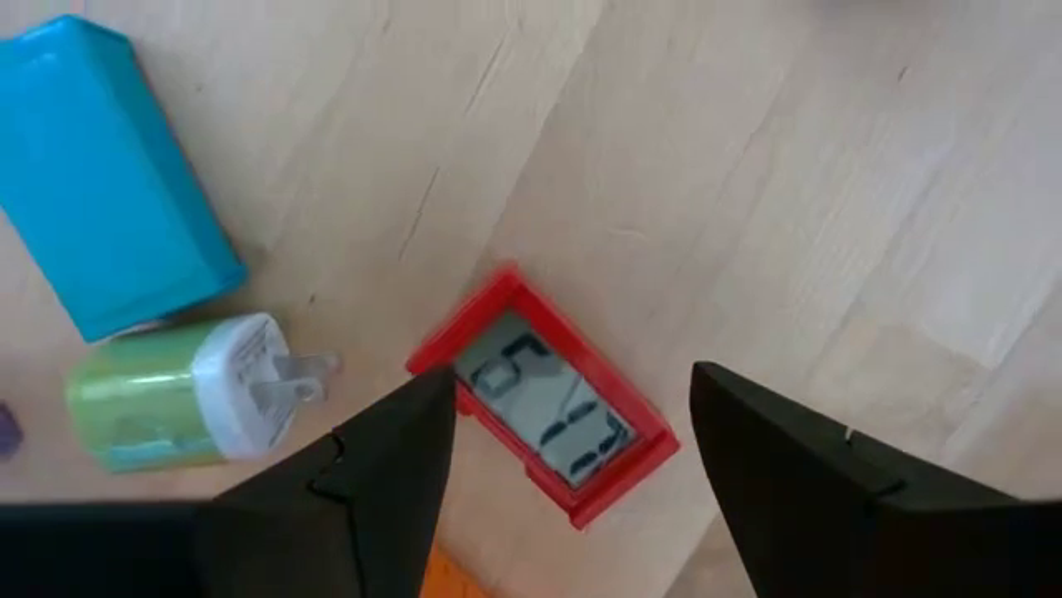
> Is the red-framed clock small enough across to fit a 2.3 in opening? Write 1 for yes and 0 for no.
1
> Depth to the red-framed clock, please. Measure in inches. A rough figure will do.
5
